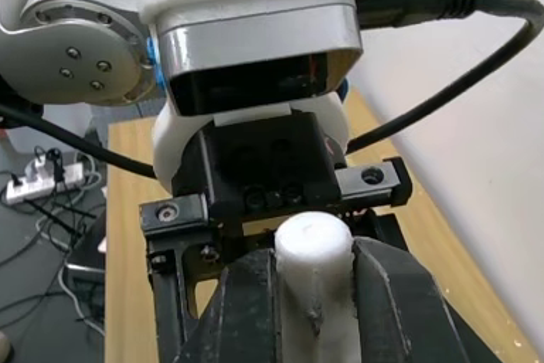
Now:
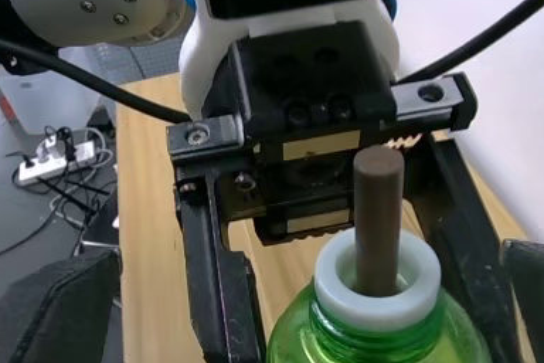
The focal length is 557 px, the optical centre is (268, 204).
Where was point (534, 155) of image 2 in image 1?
[505, 224]
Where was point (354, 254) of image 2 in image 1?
moved
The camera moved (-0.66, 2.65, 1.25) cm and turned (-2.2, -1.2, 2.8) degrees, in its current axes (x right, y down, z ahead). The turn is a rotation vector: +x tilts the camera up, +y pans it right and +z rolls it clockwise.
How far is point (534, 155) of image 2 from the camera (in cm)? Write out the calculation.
Match in image 1: (505, 224)
Lens distortion: small
Corrected for the turn = (505, 224) rotated by (2.2, 1.2, -2.8) degrees = (519, 191)
Disparity in y = 191 - 155 = 36 px
Pixels from centre = 191 - 204 = -13 px
Depth = (focal length * move down - pixels from centre * move ahead) / disparity = (557 * 2.65 - (-13) * 1.25) / 36 = (1476.05 - (-16.25)) / 36 = 1492.3 / 36 = 41.5 cm
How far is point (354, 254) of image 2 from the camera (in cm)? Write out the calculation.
Match in image 1: it moved, so can't triangulate
Depth ≈ 9.1 cm
